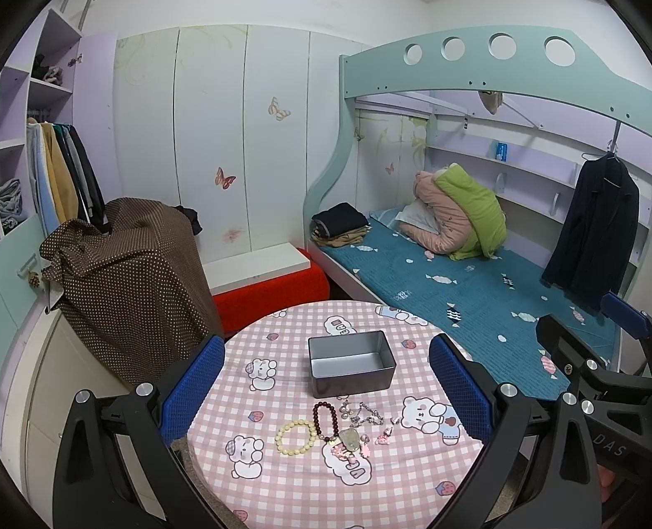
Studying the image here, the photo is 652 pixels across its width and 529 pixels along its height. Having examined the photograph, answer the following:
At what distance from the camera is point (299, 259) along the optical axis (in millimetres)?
1494

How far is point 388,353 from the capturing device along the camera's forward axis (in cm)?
43.4

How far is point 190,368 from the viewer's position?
8.2 cm

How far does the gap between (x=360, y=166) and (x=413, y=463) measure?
175.3 centimetres

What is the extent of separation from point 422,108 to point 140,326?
2274mm

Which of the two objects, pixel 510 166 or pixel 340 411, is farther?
pixel 510 166

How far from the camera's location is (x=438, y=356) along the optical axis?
100 millimetres

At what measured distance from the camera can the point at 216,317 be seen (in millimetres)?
1154

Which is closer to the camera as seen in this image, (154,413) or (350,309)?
(154,413)

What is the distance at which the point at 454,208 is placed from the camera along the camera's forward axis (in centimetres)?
135.0

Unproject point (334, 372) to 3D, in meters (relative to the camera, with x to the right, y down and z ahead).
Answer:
(0.017, 0.208, 0.462)

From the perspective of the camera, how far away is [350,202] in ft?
5.95

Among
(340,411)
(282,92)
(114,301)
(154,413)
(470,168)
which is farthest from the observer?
(470,168)

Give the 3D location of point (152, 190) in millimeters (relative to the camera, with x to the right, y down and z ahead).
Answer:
(-960, -406, 1130)

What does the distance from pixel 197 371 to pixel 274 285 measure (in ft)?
4.29

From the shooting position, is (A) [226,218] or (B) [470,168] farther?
(B) [470,168]

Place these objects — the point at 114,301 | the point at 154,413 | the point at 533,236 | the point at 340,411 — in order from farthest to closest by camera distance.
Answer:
1. the point at 533,236
2. the point at 114,301
3. the point at 340,411
4. the point at 154,413

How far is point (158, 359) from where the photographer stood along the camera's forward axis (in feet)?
2.42

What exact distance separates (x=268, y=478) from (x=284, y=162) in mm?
1520

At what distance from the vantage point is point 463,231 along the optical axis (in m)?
1.33

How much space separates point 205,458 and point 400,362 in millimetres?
410

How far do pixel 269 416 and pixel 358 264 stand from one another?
3.515 feet

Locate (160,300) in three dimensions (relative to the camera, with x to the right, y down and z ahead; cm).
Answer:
(-50.1, 10.9, 65.0)
